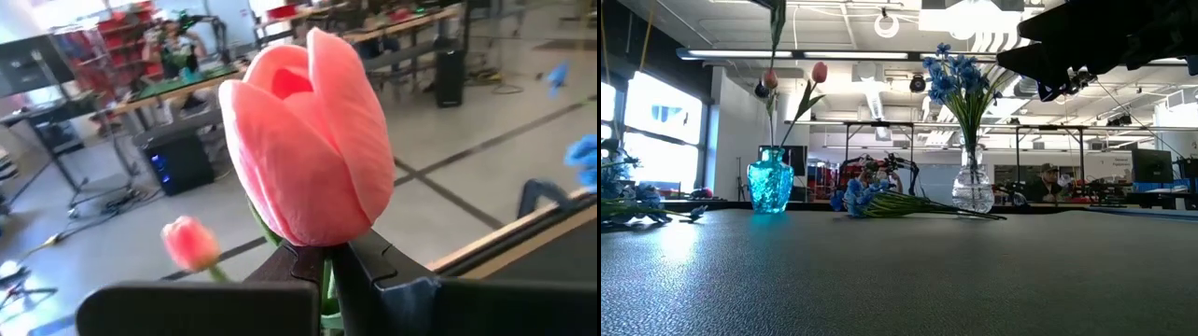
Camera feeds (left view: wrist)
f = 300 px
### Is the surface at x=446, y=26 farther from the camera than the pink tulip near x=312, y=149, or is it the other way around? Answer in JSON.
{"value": "surface at x=446, y=26"}

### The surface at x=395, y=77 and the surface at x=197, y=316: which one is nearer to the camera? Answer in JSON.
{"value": "surface at x=197, y=316"}

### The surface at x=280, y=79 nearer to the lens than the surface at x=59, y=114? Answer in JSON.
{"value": true}

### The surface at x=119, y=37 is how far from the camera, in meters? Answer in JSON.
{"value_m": 3.42}

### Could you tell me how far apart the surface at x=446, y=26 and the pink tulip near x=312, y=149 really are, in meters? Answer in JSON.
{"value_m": 4.51}

